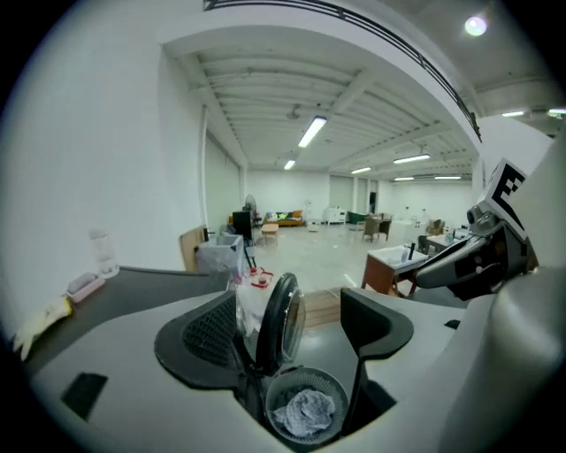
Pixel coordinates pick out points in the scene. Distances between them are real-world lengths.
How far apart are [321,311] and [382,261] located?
780mm

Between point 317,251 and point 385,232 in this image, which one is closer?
point 317,251

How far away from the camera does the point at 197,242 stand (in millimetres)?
1434

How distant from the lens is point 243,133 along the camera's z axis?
8.637 feet

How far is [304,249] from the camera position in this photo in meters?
3.38

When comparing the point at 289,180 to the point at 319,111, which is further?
the point at 289,180

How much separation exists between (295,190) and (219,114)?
13.865 ft

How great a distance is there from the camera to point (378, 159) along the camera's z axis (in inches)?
149.43

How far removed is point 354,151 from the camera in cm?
351.6

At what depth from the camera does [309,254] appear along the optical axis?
3.07m

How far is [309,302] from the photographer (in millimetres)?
1403

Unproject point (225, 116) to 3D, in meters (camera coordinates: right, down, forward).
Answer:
(-1.085, -2.001, 1.909)

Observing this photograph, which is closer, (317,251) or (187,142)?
(187,142)

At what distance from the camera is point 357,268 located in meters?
2.32

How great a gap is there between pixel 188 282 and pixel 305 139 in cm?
292.6

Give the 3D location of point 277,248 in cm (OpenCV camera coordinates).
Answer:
(-19.8, 59.6, 353.7)

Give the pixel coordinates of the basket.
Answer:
[305, 411]

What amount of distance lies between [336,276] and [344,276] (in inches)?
5.41
